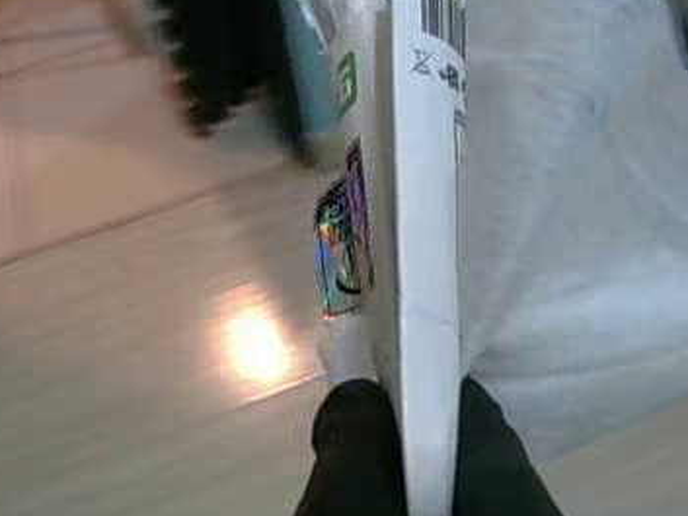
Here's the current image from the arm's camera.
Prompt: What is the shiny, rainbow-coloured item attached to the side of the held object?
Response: A holographic sticker

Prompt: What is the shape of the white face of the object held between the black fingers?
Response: It is a long, narrow rectangle.

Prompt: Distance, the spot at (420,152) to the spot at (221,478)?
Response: That's roughly 0.831 metres.

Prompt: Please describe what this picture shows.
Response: Two black gripper fingers hold a thin white package with printed markings above a pale surface bearing a bright reflection, with a whitish, wrinkled sheet-like material to the right and a dark, fuzzy-edged object at the upper left.

